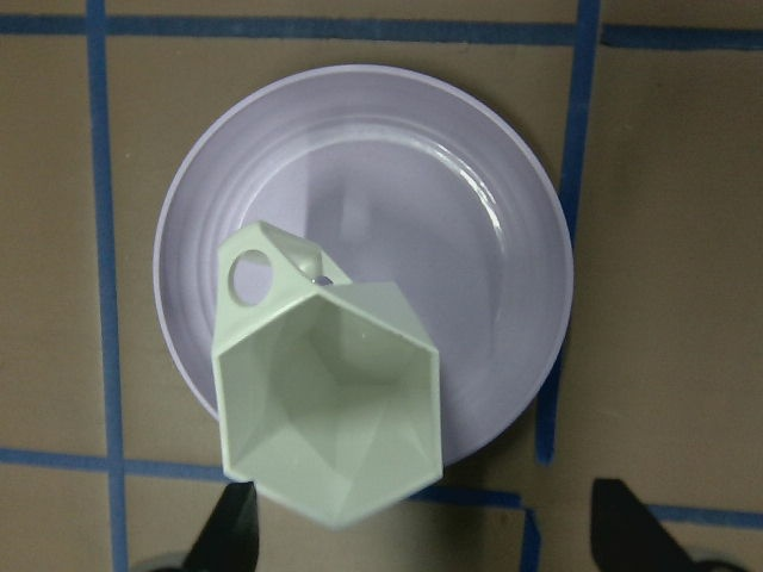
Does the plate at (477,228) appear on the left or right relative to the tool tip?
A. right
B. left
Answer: A
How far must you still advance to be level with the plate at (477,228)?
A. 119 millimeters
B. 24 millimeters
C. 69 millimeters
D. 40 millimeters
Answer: A
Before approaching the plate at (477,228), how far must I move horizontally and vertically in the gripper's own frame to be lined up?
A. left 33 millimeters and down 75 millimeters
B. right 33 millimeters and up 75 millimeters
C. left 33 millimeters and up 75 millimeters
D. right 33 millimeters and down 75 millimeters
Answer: B
